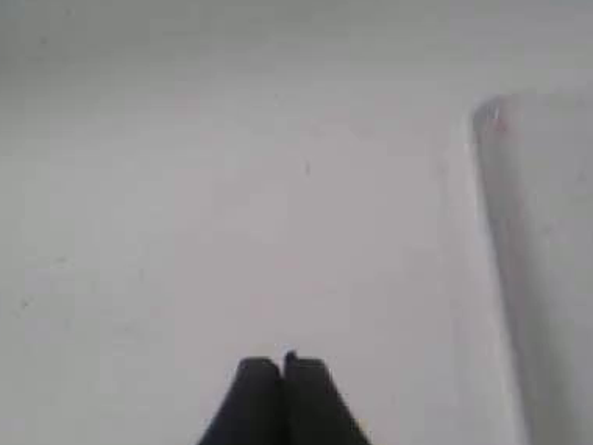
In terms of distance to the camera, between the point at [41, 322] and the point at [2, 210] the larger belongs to the point at [2, 210].
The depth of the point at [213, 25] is 57.1 centimetres.
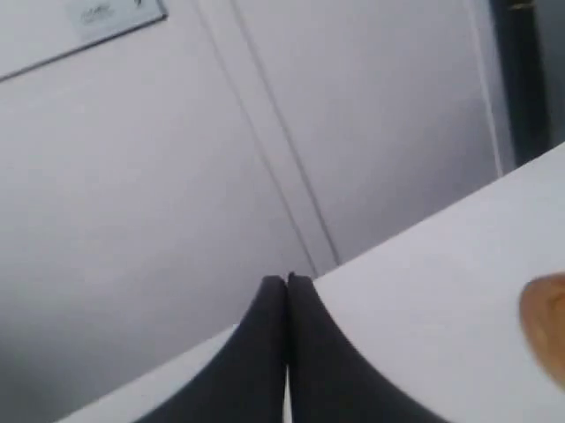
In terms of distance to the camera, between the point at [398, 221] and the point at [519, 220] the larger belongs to the point at [398, 221].
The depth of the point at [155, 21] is 83.3 centimetres.
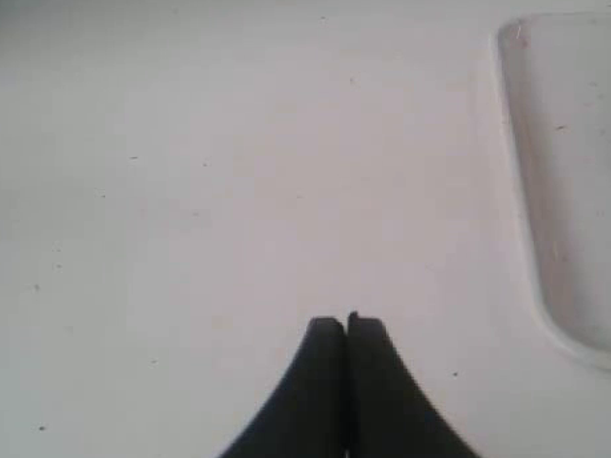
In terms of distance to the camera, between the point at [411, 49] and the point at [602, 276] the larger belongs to the point at [411, 49].
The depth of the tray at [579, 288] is 27.8 centimetres.
